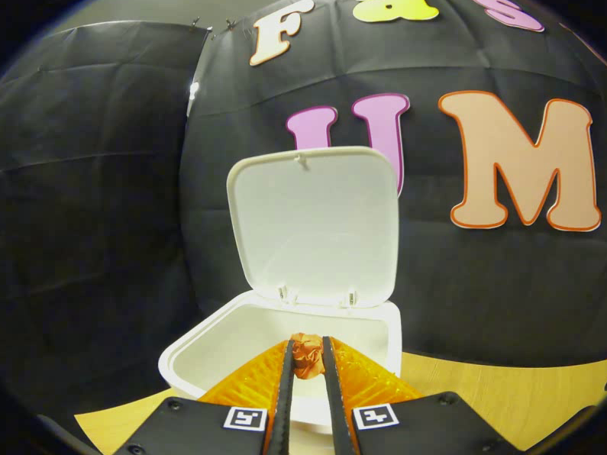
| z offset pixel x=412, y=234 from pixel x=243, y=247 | 0.185 meters |
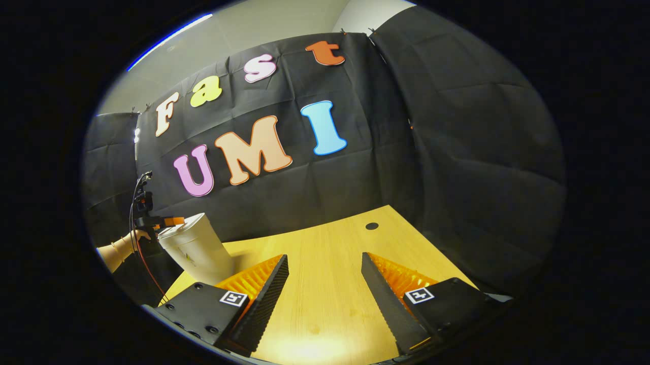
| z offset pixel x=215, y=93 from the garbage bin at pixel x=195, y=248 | 0.218 meters |
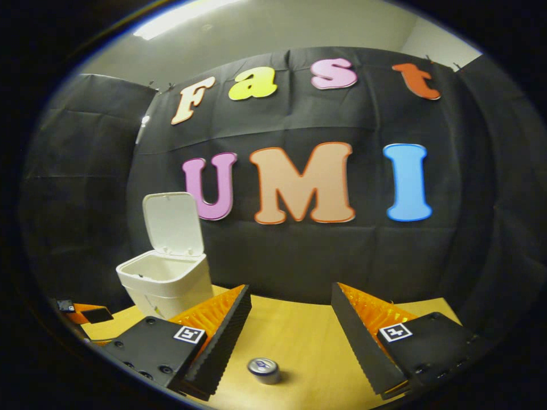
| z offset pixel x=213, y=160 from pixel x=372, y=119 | 0.192 meters |
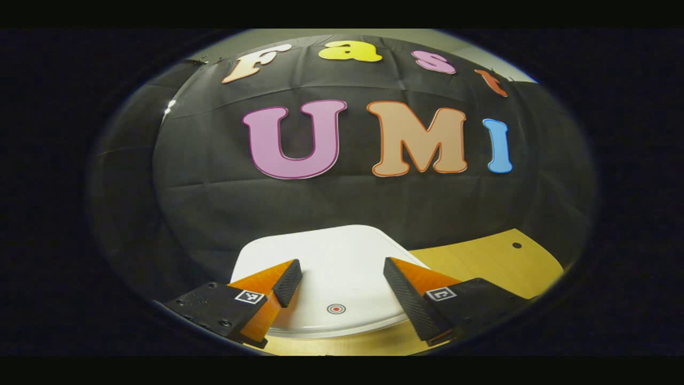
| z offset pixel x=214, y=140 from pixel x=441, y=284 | 0.334 meters |
